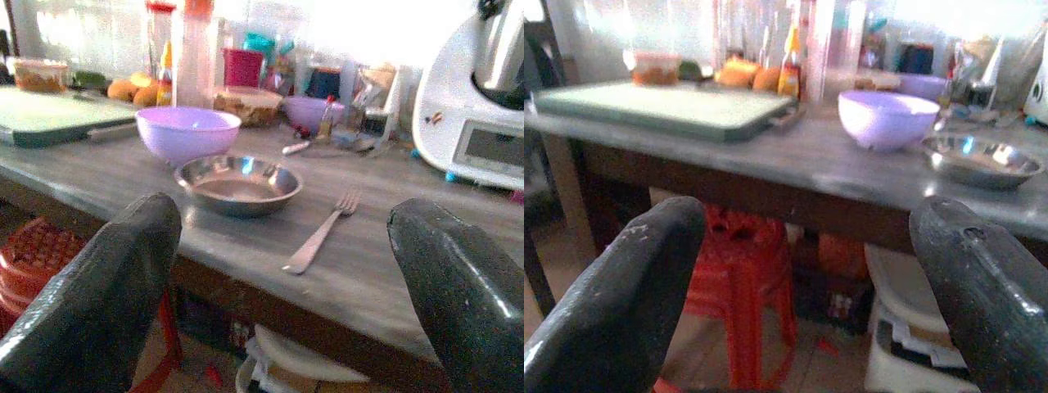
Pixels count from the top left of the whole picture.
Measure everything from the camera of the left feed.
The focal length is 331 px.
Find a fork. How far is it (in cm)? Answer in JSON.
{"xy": [321, 232], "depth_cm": 33.4}
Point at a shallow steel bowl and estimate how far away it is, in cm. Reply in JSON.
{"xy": [239, 183], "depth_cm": 40.9}
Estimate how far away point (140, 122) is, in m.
0.429
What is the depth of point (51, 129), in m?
0.478
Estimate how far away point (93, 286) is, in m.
0.060
